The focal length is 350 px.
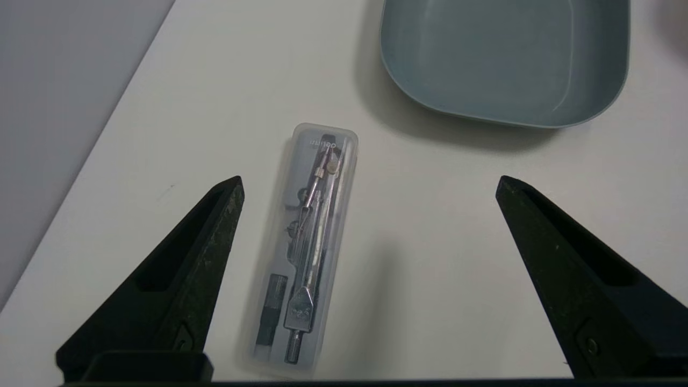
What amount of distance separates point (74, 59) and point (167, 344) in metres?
0.190

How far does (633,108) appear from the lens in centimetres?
21.0

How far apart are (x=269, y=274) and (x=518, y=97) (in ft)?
0.595

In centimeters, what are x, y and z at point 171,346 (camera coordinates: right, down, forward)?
(-3.5, 3.0, 6.9)

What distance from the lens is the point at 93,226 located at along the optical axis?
20.9 cm

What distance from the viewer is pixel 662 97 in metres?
0.211

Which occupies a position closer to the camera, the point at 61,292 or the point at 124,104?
the point at 61,292

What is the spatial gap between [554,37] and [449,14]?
0.068m

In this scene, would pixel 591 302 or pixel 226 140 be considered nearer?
pixel 591 302

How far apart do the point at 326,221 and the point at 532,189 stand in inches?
4.46

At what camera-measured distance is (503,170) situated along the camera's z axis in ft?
0.672

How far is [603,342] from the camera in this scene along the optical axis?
74mm

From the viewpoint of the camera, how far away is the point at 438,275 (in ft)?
0.633

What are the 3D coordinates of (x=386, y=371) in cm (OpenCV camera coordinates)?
(2.3, 9.3, 18.3)

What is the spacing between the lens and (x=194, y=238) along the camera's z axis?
90mm

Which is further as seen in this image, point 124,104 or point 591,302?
point 124,104

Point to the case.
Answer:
[306, 246]

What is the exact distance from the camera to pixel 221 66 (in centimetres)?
23.0
